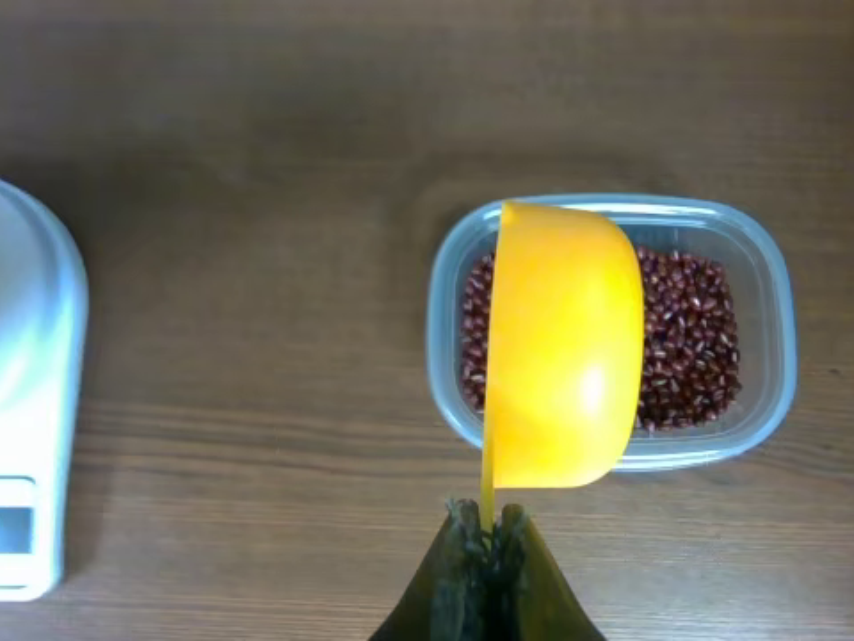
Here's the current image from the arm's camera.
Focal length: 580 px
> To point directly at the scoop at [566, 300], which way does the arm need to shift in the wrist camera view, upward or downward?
up
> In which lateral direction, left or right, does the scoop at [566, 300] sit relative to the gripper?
right
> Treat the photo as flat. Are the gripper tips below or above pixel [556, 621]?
above
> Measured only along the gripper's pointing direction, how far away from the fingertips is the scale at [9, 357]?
7.0 in
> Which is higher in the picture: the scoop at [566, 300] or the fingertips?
the scoop at [566, 300]
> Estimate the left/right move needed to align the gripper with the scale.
9.6 in to the left
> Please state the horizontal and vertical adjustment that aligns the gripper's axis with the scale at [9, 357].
9.6 in to the left, then 2.5 in down
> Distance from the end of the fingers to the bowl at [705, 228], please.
8.4 in
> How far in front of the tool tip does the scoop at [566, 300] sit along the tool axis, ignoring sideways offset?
0.7 in
